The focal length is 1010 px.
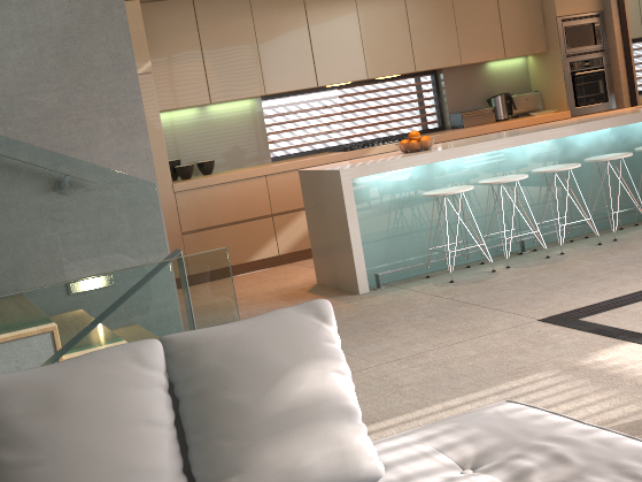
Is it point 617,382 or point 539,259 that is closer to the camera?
point 617,382

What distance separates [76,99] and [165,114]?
9.62 feet

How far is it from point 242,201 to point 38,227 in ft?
13.1

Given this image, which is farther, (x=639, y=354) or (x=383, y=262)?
(x=383, y=262)

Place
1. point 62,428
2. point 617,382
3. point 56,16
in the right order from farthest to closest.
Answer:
point 56,16, point 617,382, point 62,428

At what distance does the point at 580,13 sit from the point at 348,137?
2.72 m

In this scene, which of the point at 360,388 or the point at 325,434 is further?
the point at 360,388

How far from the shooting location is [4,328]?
2991 millimetres

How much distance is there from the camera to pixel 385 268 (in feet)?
24.6

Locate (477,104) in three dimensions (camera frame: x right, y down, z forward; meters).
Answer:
(1.64, -1.44, 10.57)

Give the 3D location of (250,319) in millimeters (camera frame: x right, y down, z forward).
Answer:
(-181, 202, 2658)

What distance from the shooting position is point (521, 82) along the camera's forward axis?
10764 millimetres

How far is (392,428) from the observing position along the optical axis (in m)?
4.26

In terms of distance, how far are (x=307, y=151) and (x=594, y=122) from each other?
309 centimetres

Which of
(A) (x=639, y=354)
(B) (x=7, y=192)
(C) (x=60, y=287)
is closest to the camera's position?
(C) (x=60, y=287)

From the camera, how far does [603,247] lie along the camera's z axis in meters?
7.44

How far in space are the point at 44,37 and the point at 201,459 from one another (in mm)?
4425

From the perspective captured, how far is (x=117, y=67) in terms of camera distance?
21.3 feet

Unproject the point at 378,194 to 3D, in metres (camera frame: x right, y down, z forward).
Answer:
(0.42, -0.34, 7.43)

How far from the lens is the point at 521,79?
1076 centimetres

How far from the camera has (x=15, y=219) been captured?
16.5 ft

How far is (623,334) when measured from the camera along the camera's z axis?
5054mm

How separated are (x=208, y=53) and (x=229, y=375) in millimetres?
6826
